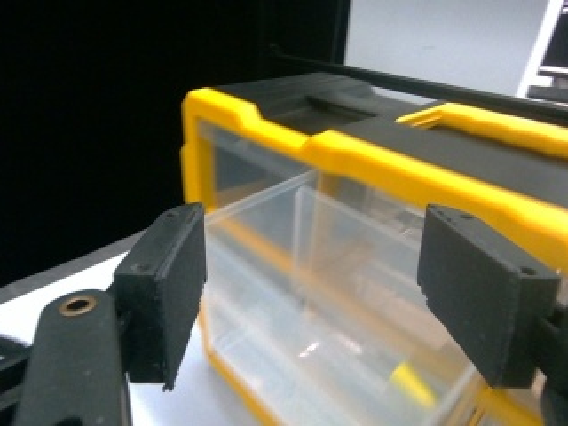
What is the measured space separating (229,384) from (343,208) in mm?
311

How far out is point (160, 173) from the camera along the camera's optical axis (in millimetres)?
1401

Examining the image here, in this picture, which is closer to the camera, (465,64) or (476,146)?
(476,146)

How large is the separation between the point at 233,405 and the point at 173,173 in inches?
45.14

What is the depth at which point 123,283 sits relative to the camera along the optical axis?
0.228 feet

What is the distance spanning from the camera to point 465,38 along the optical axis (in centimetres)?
143.9

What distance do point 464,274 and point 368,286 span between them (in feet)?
0.410

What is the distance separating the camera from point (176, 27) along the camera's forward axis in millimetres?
1208

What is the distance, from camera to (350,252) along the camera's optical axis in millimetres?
204

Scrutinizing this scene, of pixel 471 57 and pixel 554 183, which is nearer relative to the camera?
pixel 554 183

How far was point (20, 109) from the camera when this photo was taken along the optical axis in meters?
1.004

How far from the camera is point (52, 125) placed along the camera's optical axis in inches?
42.31

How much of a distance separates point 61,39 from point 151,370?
119.4 centimetres

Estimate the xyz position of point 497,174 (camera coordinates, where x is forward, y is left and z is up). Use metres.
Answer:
(0.180, -0.099, 0.018)

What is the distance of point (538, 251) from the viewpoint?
147 millimetres

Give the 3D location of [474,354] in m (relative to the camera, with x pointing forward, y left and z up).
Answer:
(0.080, -0.040, -0.029)

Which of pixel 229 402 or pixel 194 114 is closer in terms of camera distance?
pixel 194 114
